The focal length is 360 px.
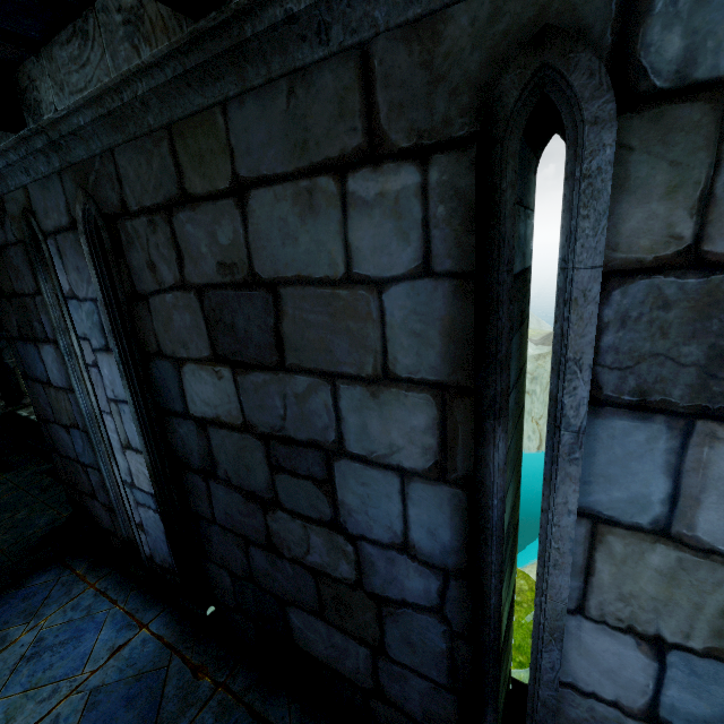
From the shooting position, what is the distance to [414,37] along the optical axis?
47.6 inches

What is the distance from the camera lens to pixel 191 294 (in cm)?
218

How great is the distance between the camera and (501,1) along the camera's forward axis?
107cm

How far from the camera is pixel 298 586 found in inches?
99.5

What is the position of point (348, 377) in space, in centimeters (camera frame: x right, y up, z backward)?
(-6, -7, -176)

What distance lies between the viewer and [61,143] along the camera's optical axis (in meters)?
2.32

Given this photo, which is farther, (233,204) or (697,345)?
(233,204)

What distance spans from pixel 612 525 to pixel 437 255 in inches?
47.2

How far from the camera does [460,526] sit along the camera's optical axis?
169 centimetres

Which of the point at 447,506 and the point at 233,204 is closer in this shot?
the point at 447,506

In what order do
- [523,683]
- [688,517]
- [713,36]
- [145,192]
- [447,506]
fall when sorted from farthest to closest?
[523,683] → [145,192] → [447,506] → [688,517] → [713,36]

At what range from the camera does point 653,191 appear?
3.35 ft

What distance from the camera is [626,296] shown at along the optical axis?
1122 millimetres

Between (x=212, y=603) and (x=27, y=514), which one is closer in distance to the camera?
(x=212, y=603)

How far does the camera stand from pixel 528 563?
1723 centimetres

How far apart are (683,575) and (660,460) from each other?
45 centimetres

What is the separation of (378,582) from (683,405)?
1.74 meters

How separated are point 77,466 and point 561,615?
4780 mm

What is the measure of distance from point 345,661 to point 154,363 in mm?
2472

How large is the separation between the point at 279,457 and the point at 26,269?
3044 mm

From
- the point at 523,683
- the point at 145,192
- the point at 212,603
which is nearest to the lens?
the point at 145,192

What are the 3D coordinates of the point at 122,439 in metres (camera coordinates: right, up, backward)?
(-2.15, -0.70, -3.25)

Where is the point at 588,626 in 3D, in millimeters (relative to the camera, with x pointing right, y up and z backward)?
(946, -1102, -1510)
